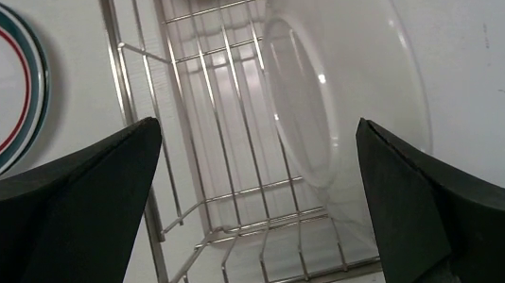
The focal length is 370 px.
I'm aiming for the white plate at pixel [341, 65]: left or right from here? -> right
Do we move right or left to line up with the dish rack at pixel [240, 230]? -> left
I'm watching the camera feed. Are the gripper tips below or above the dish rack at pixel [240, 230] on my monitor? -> above
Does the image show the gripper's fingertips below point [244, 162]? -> no
